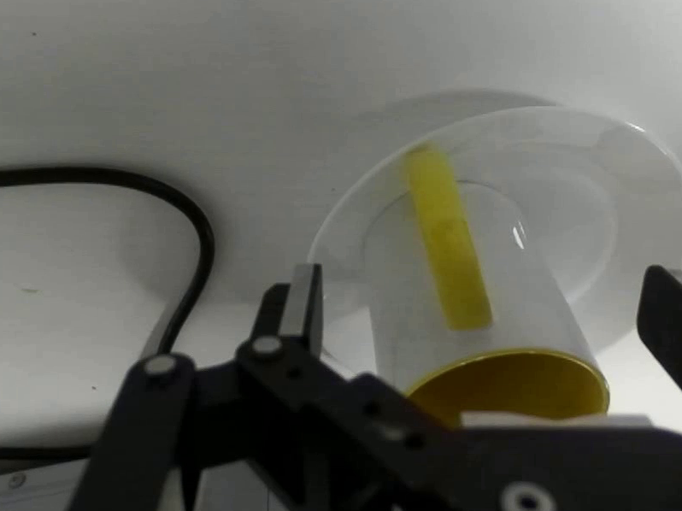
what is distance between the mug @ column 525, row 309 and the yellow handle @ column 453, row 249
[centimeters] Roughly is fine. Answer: It comes to 4 centimeters.
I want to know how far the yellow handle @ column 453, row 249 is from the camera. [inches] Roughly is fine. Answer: 8 inches from the camera.
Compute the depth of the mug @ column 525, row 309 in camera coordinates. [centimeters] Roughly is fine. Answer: Depth: 21 centimeters.
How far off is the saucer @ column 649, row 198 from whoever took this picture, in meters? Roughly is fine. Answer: That's 0.29 meters.
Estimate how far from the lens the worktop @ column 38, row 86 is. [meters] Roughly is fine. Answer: About 0.23 meters.
